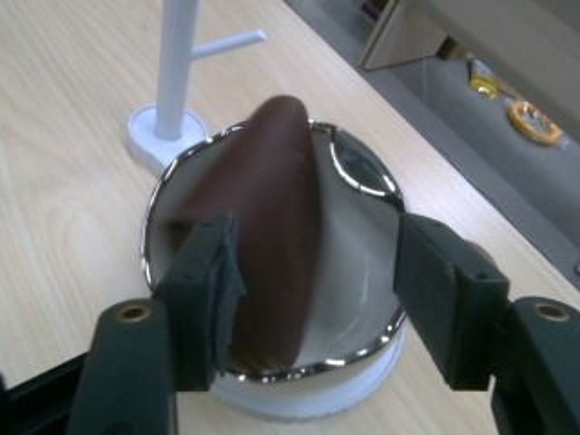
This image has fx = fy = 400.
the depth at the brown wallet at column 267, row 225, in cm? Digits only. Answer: 13.6
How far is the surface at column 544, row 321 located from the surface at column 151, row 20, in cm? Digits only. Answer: 40.3
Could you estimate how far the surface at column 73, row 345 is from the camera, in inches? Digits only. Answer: 8.0
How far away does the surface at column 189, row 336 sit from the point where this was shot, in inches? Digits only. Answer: 2.8
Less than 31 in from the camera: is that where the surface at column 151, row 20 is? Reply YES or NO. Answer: YES
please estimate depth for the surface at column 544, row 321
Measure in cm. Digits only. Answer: 6.4
